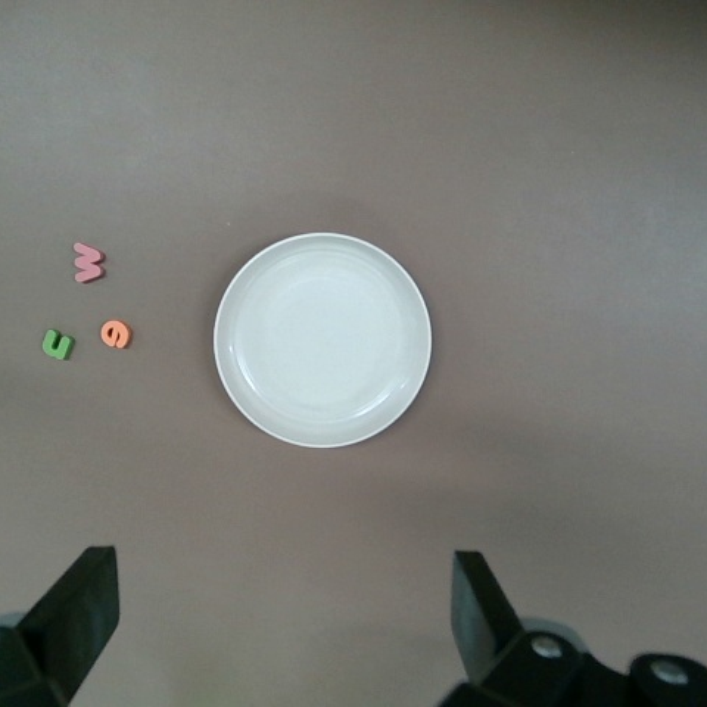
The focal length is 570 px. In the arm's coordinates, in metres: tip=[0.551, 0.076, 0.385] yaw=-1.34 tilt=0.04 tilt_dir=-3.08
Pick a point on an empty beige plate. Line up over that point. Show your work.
Empty beige plate: pixel (324, 338)
Going straight down, the gripper lands at: (315, 355)
Gap right in the picture ≈ 0.009 m
Gap up in the picture ≈ 0.017 m
Picture right, in the arm's axes = (cos(yaw), sin(yaw)) = (cos(-1.34), sin(-1.34)) = (0.229, -0.973)
Picture up, in the arm's axes = (-sin(yaw), cos(yaw)) = (0.973, 0.229)
Move = gap right · picture right + gap up · picture up = 0.009 · (0.229, -0.973) + 0.017 · (0.973, 0.229) = (0.019, -0.005) m
Target = tip + move = (0.551, 0.076) + (0.019, -0.005) = (0.570, 0.071) m
Length of the move = √(0.019² + (-0.005)²) = 0.01965 m
Lined up before moving (within 0.02 m)? 0.01965 < 0.02, so yes
